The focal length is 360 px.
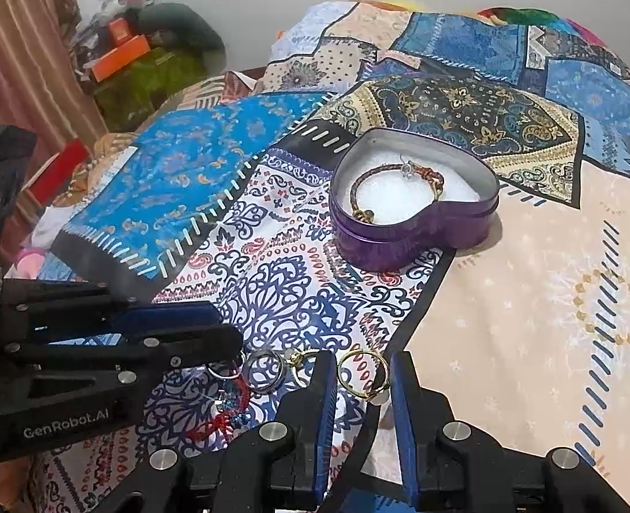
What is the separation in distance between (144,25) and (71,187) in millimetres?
914

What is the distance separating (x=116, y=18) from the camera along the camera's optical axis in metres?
1.139

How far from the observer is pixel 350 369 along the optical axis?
0.489ft

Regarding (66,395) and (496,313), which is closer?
(66,395)

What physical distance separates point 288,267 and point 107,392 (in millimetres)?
124

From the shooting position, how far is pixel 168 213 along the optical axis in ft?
0.858

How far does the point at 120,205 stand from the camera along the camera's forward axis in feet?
0.933

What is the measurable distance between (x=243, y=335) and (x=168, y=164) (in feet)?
0.812

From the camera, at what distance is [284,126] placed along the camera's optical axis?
0.331 metres

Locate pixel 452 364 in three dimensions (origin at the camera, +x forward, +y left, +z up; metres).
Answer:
(0.138, -0.057, -0.046)

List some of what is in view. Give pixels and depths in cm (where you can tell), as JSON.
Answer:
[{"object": "gold ring", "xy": [364, 373]}, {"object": "purple heart-shaped tin", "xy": [414, 229], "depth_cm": 17.8}, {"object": "brown bracelet", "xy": [397, 177]}, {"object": "silver ring", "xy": [263, 369]}]

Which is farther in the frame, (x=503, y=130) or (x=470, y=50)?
(x=470, y=50)

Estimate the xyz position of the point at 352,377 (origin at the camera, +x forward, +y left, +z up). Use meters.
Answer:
(0.146, -0.015, -0.052)

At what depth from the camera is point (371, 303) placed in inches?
6.75

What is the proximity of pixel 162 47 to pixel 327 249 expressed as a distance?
1665 millimetres

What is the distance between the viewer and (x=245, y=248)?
9.74 inches

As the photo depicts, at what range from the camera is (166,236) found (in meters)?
0.248
